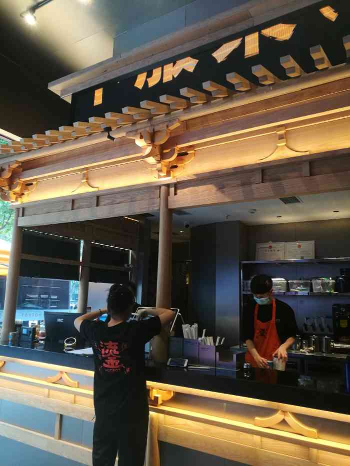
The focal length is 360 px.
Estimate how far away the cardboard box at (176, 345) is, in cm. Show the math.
Endpoints: (176, 336), (176, 357)
Actual span ~ 16.5 cm
Span in the image = 357 - 336 = 21 px
Distance from the camera = focal length * actual span / span in the image = 360 * 16.5 / 21 = 282.9 cm
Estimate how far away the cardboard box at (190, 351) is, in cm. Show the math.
Endpoints: (191, 339), (191, 363)
Actual span ~ 18.5 cm
Span in the image = 363 - 339 = 24 px
Distance from the camera = focal length * actual span / span in the image = 360 * 18.5 / 24 = 277.5 cm
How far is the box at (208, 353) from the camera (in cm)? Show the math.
Endpoints: (207, 344), (207, 365)
Actual span ~ 16.0 cm
Span in the image = 365 - 344 = 21 px
Distance from the camera = focal length * actual span / span in the image = 360 * 16.0 / 21 = 274.3 cm
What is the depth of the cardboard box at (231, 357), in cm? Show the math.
Endpoints: (215, 359), (244, 359)
Actual span ~ 20.8 cm
Span in the image = 244 - 215 = 29 px
Distance from the camera = focal length * actual span / span in the image = 360 * 20.8 / 29 = 258.2 cm
